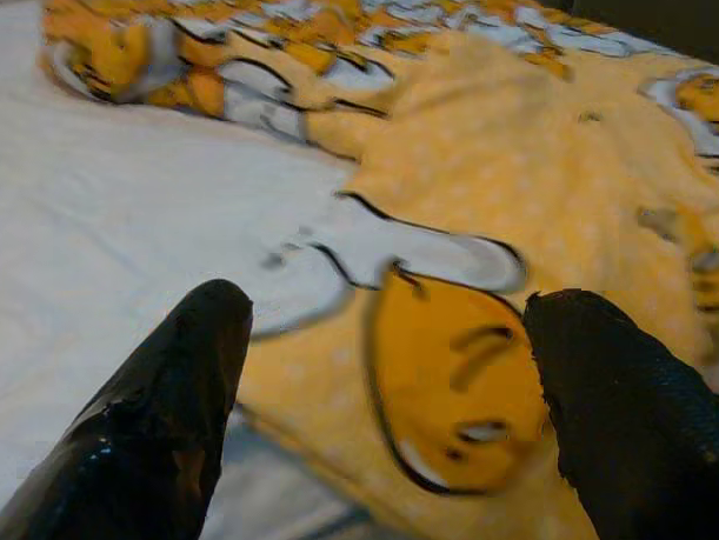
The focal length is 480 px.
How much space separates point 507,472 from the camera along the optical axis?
26.9cm

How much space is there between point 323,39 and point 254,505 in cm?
66.4

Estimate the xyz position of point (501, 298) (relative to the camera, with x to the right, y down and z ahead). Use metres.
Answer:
(0.086, 0.017, 0.289)

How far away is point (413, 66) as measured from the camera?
47.8 cm

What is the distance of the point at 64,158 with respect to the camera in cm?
49.0

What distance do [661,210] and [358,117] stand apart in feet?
0.881

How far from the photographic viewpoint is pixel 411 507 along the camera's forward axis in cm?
26.3

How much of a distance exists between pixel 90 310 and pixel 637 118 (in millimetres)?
563

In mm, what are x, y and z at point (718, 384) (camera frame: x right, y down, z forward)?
(248, 79, 331)

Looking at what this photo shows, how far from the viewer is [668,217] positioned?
33.2 centimetres

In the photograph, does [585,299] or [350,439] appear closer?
[585,299]

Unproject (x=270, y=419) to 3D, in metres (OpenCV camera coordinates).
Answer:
(-0.047, 0.079, 0.250)

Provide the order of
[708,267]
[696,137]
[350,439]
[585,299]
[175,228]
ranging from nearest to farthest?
[585,299] < [350,439] < [708,267] < [175,228] < [696,137]

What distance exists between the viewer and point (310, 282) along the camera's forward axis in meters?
0.309

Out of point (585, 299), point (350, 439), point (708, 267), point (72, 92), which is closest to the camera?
point (585, 299)

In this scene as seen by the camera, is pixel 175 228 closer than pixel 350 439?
No

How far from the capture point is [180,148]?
19.68 inches

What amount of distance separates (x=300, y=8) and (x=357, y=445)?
837mm

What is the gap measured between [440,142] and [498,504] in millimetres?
270

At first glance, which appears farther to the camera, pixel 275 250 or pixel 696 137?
pixel 696 137

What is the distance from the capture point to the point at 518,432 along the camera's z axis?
0.878 ft

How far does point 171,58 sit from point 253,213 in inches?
9.73

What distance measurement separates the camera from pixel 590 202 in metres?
0.331
